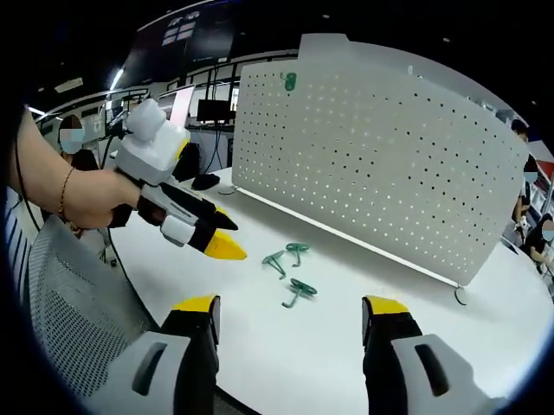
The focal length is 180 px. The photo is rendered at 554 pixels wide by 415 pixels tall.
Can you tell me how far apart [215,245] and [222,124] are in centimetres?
316.1

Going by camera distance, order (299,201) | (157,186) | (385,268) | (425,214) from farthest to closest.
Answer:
(299,201) → (385,268) → (425,214) → (157,186)

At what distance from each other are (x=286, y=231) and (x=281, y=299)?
6.80 inches

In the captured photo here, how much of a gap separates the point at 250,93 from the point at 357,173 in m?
0.328

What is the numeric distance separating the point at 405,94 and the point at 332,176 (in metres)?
0.226

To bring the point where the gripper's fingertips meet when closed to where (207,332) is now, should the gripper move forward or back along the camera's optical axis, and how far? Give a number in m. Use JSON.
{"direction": "back", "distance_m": 0.061}

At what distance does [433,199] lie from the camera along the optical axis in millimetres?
262

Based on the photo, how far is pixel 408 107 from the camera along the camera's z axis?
0.230 meters

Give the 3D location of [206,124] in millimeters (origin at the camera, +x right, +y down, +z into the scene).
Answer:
(-1278, -1379, 2451)

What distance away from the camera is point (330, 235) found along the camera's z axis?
0.401 m

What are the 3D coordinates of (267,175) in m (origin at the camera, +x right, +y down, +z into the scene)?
(-0.052, -0.092, 0.457)

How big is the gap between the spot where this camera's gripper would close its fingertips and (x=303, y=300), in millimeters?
140

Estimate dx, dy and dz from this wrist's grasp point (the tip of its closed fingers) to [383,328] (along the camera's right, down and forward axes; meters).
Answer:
(0.036, 0.001, -0.061)

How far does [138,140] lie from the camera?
0.118m

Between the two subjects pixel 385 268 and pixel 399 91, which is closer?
pixel 399 91

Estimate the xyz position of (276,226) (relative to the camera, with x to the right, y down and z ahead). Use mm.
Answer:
(-24, 33, 404)

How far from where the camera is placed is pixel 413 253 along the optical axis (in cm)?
31.7

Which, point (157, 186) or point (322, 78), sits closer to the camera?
point (157, 186)

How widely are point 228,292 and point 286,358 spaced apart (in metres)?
0.125

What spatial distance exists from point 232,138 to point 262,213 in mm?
1989

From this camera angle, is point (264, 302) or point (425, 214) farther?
point (425, 214)

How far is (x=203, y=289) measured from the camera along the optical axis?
0.766 ft

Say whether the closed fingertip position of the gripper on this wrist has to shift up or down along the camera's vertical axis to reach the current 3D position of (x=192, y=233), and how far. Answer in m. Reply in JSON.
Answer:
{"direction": "up", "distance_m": 0.034}

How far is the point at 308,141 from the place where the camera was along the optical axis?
363 mm

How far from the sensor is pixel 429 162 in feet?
0.803

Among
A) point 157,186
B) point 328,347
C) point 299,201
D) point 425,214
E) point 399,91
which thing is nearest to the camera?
point 157,186

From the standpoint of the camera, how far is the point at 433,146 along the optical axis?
0.756ft
